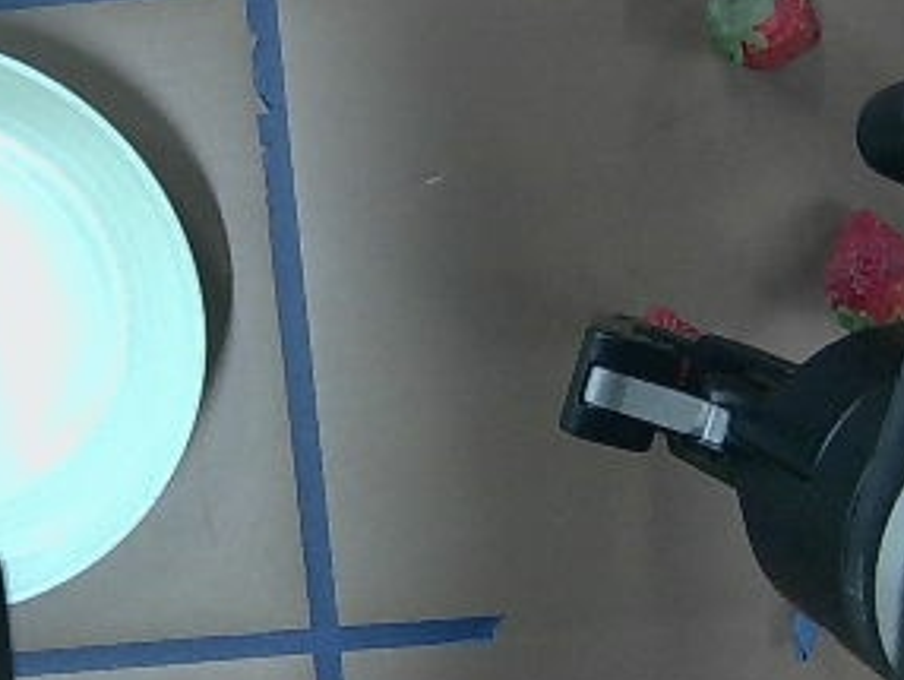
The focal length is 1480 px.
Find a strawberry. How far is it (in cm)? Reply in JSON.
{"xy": [757, 14], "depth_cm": 44.4}
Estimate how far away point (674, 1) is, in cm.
47.2
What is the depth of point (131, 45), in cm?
47.8
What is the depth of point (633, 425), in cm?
36.6
